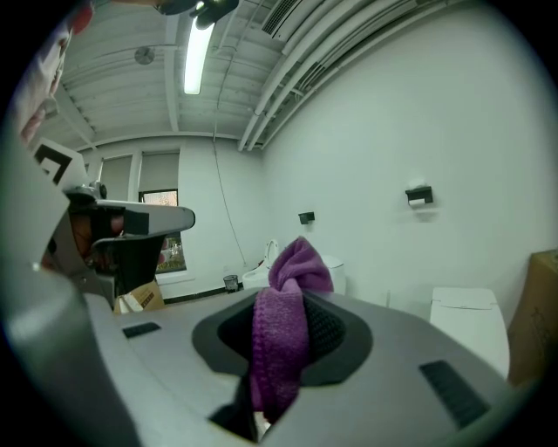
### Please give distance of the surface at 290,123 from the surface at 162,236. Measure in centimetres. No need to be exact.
217 centimetres

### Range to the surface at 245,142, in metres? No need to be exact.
2.10 metres

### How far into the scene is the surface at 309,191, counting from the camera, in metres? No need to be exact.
1.57 metres

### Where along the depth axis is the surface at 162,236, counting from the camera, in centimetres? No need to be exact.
10 centimetres

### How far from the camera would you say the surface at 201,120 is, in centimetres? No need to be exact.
171 centimetres

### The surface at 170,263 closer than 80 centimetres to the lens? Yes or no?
No

